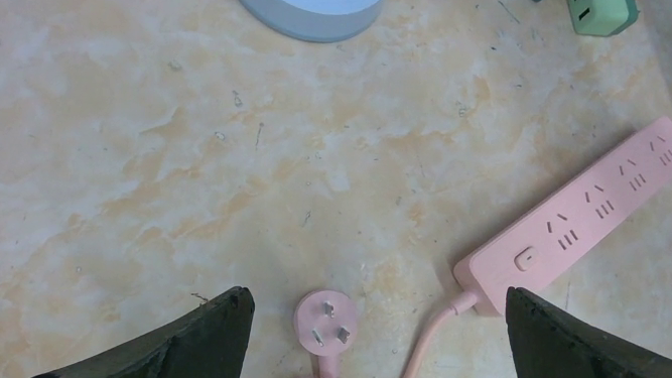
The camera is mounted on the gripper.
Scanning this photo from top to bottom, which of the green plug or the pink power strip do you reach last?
the pink power strip
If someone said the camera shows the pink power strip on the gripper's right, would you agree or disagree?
agree
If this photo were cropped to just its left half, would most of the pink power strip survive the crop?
no
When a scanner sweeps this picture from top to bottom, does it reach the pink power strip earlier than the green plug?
no
